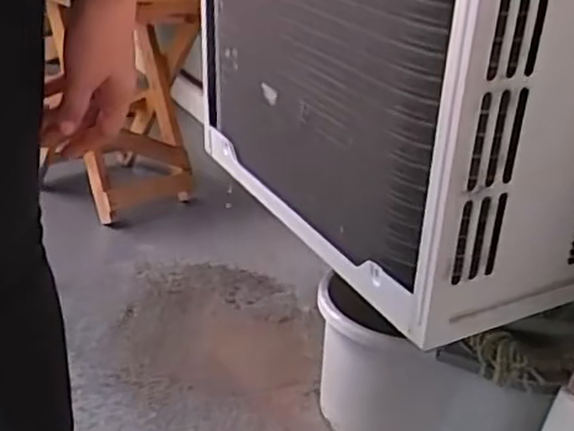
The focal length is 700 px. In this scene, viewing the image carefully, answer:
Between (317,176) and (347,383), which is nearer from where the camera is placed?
(317,176)

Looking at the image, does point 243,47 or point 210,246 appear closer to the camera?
point 243,47

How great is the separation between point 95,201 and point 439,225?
1075 mm

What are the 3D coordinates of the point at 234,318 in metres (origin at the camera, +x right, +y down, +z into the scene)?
(-0.097, 0.192, 1.311)

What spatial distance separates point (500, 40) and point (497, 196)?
0.480 ft

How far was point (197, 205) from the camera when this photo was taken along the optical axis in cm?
170.8

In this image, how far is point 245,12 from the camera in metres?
0.927

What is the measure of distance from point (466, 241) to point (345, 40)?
0.242m

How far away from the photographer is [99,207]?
1542 mm

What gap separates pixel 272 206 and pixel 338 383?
28.5cm

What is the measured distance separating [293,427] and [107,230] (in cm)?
70.1

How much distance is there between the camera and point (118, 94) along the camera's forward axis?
532 millimetres

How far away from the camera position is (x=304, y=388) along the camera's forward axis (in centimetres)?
116.8

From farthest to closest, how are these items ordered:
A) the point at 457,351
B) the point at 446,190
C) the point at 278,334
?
the point at 278,334, the point at 457,351, the point at 446,190

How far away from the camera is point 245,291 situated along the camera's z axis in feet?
4.515

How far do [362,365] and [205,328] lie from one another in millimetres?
384

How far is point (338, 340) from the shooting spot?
0.990 m

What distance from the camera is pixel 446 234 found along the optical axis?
2.065 feet

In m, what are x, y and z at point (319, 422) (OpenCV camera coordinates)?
(0.050, 0.316, 1.062)

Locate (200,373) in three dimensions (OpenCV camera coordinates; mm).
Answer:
(-141, 258, 1140)

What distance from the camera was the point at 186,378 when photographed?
1.115m

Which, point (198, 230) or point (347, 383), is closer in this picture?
point (347, 383)

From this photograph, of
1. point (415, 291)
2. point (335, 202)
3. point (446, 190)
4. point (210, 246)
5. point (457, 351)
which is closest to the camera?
point (446, 190)
